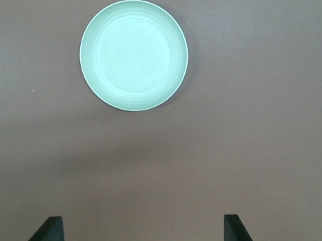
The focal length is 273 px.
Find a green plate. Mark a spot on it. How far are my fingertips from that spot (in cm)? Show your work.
Where the fingertips would meet: pixel (143, 219), depth ≈ 16.4 cm
Green plate: pixel (133, 54), depth ≈ 57.9 cm
Forward = object depth - fingertip depth = 57.9 - 16.4 = 41.5 cm
Right of the fingertips ≈ -5.0 cm
Down from the fingertips ≈ -20.1 cm
Straight-line distance = √(forward² + right² + down²) = √(41.5² + (-5.0)² + (-20.1)²) = 46.4 cm
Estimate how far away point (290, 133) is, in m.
0.609
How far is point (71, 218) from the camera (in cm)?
67.6
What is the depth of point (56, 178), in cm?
65.4
